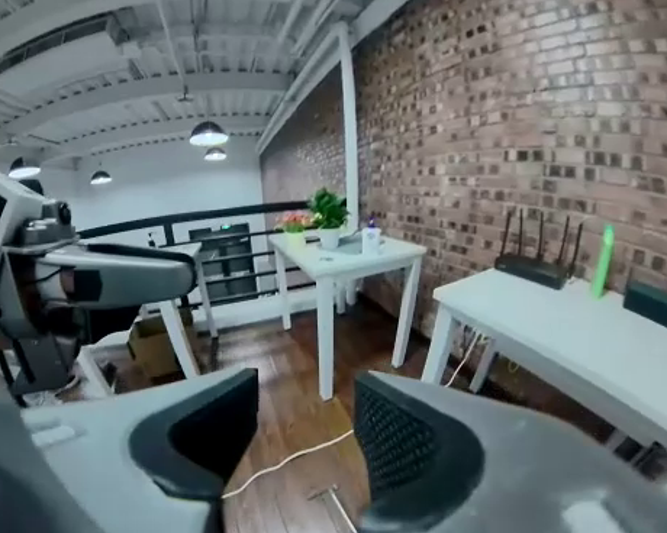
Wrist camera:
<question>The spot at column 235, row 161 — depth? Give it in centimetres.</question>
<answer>Its depth is about 515.7 centimetres.</answer>
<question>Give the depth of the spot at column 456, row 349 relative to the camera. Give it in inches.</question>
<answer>It's roughly 47.5 inches from the lens.</answer>
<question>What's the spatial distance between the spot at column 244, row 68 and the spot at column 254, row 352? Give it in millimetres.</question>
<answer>Somewhere around 3620 millimetres.</answer>
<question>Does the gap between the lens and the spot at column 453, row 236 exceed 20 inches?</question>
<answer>yes</answer>
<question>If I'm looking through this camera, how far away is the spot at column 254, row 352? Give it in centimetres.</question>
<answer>137.4 centimetres from the camera.</answer>
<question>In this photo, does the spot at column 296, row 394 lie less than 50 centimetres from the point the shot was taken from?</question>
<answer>no</answer>
